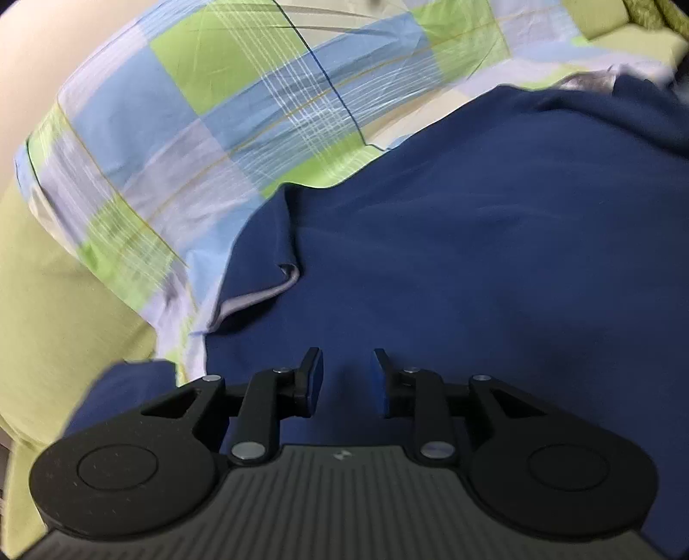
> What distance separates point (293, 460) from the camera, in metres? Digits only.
0.057
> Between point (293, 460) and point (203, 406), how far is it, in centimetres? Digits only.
3.3
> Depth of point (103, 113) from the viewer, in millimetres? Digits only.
322
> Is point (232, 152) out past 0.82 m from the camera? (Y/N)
N
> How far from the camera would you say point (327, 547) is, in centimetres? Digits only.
3.6
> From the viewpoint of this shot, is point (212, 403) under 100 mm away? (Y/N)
Y
